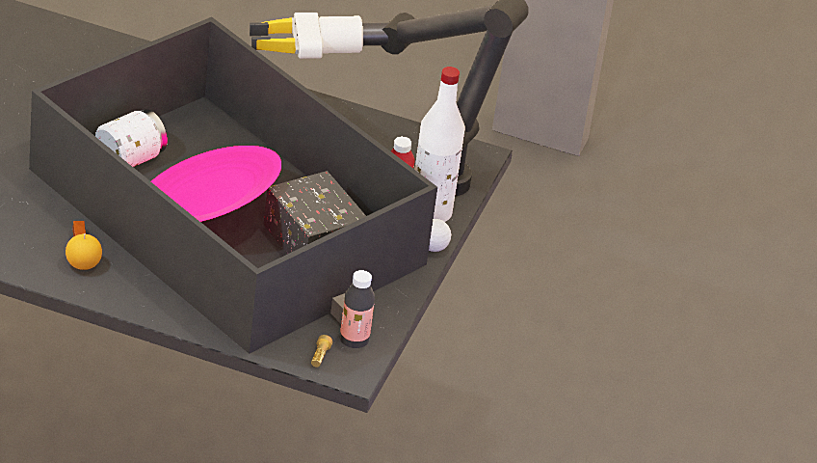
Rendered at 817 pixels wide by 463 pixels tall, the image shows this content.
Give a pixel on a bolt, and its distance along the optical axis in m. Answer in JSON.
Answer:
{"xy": [321, 349], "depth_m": 4.795}

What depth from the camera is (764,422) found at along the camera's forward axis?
233.48 inches

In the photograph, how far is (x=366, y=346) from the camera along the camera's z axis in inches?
190.68

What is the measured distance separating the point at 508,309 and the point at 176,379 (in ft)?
2.43

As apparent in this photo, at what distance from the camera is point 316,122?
5.10 metres

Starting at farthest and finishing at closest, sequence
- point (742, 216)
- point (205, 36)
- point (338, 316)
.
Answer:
point (742, 216)
point (205, 36)
point (338, 316)

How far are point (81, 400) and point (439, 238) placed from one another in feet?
3.49

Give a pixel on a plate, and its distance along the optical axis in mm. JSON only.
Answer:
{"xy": [220, 179], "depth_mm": 5086}

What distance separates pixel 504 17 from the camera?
4915 mm

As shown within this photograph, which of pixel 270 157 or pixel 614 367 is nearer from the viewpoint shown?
pixel 270 157

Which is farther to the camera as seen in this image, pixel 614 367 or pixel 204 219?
pixel 614 367

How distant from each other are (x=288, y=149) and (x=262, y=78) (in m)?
0.13

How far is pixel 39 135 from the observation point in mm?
5045

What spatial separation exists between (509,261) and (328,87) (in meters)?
0.70

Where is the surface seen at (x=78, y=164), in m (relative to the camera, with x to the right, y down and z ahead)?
(-0.563, -0.114, 4.984)

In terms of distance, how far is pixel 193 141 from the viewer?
17.142 feet

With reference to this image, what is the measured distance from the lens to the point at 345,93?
262.17 inches

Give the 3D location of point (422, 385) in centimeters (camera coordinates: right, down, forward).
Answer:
(2.8, 31.1, 590.4)

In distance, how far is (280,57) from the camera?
6.74m
